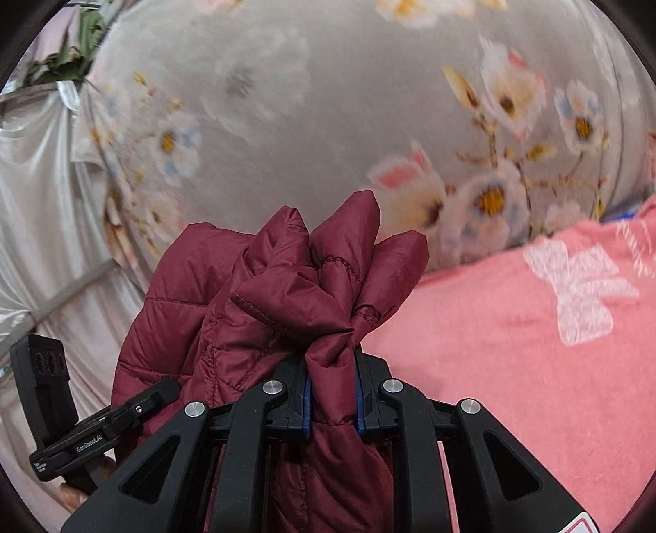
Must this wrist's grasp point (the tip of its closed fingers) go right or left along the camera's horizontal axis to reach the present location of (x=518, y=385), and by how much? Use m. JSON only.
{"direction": "right", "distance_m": 0.248}

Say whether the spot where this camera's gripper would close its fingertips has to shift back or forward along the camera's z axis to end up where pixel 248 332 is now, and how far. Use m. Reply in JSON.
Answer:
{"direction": "back", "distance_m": 0.029}

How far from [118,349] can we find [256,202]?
21.79 inches

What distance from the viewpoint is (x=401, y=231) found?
0.438m

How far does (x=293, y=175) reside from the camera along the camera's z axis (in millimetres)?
406

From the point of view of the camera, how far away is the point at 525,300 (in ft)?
1.122

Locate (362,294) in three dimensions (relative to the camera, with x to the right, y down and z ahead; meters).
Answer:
(0.013, 0.008, 0.101)

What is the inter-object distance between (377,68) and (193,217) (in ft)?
1.574

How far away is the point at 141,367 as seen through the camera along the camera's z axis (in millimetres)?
134

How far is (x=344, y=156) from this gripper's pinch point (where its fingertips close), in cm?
32.8

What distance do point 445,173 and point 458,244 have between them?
0.500ft

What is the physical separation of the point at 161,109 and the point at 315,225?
1.416 ft

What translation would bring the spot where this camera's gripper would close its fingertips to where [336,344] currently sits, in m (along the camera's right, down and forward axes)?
(0.001, -0.012, -0.042)

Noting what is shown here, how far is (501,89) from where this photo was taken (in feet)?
0.874

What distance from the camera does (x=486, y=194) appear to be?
0.377 metres

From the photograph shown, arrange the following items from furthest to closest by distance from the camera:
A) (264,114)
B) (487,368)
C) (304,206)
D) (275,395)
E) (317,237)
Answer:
(304,206) → (264,114) → (487,368) → (317,237) → (275,395)

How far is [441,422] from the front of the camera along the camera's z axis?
6.2 cm

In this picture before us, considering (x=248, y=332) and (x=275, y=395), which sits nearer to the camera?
(x=275, y=395)

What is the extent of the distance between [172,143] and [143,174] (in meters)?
0.141

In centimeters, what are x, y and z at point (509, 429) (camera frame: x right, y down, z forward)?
(21.4, 18.4, 20.4)

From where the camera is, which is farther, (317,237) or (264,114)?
(264,114)

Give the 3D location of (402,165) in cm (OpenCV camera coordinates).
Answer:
(11.5, -17.2, 36.4)

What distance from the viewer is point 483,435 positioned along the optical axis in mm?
50

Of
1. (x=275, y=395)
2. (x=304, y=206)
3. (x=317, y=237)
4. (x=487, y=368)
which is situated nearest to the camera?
(x=275, y=395)

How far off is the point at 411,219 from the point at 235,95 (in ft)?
1.238

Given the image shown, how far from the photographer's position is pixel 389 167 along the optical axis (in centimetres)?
36.8

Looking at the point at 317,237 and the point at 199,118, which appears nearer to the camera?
the point at 317,237
